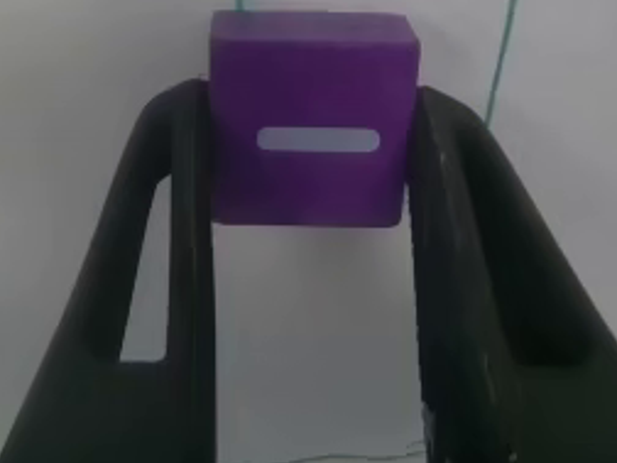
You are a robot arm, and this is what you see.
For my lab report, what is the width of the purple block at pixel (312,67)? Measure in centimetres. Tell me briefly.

Width-wise, the purple block at pixel (312,67) comes in at 2.9 centimetres.

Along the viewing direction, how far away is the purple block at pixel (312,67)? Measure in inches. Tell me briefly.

Looking through the camera, the purple block at pixel (312,67) is about 4.5 inches away.

